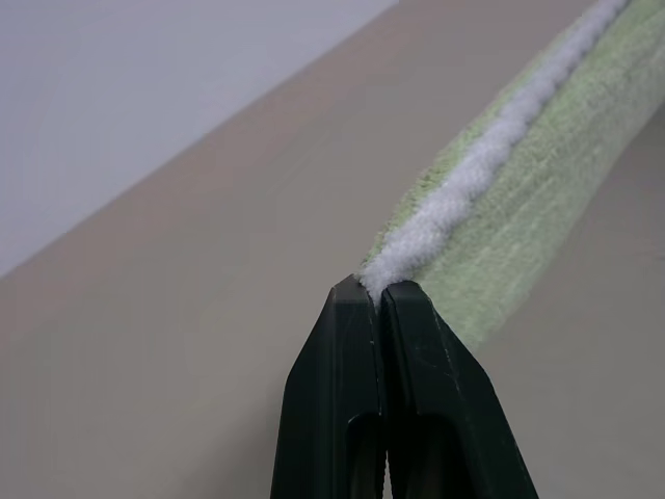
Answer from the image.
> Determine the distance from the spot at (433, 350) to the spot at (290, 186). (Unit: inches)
~15.5 in
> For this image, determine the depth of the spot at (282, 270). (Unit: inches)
~13.7 in
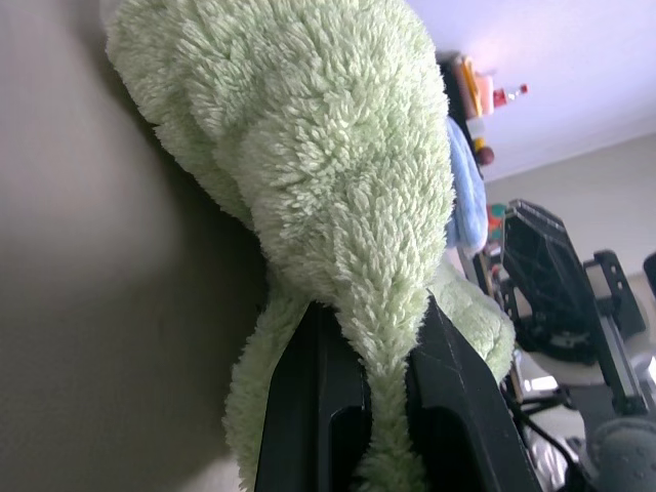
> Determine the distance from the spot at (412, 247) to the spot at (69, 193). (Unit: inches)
~2.3 in
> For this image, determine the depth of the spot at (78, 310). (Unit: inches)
~2.6 in
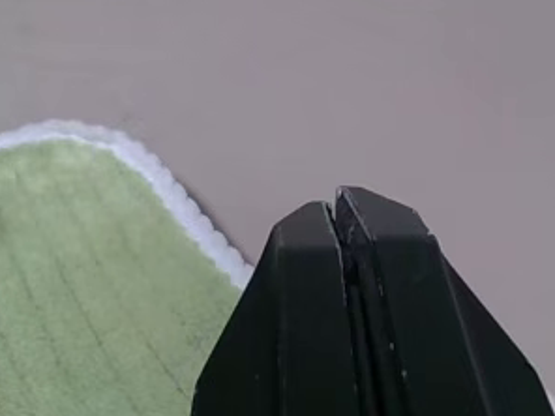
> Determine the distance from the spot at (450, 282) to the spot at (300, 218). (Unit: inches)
~0.9 in
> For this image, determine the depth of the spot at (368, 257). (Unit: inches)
~2.9 in
